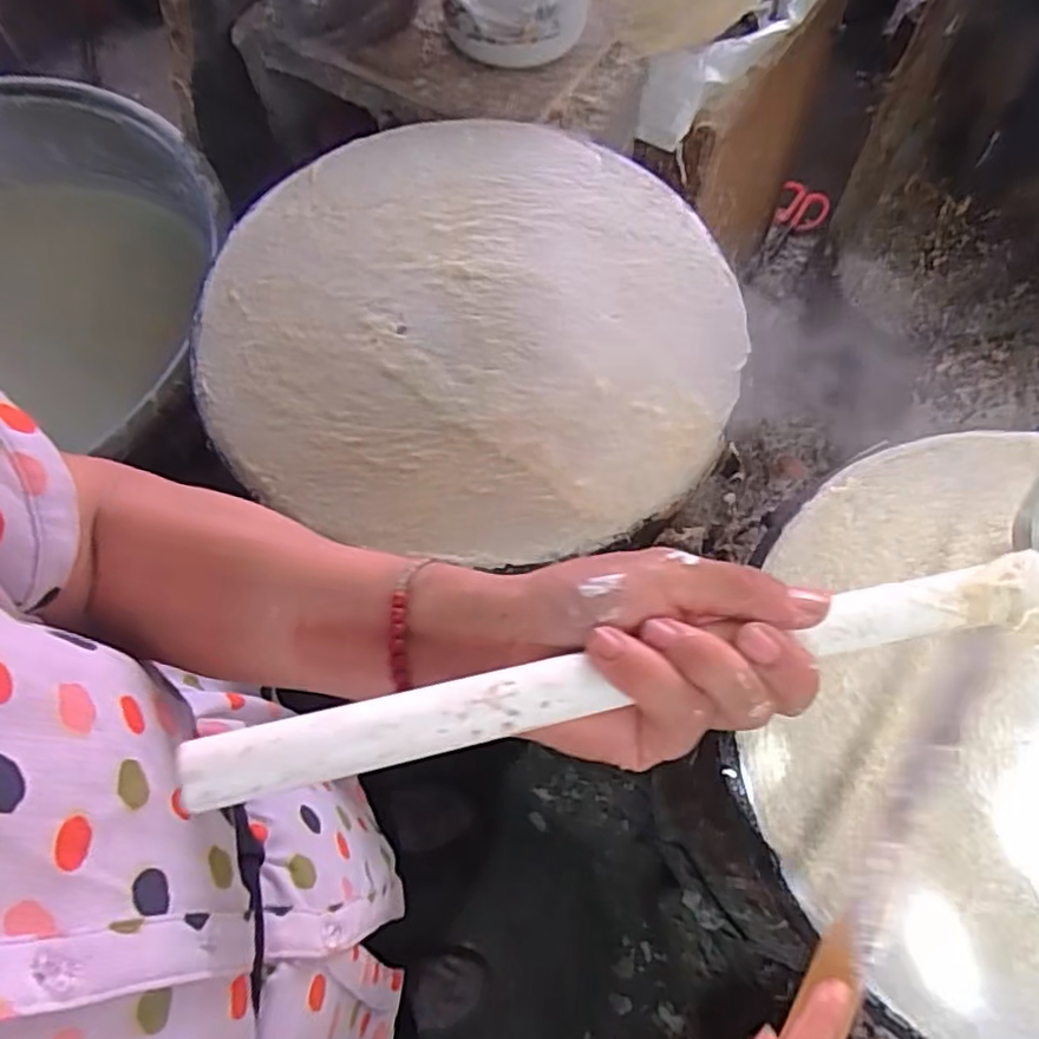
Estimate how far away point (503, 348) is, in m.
0.527
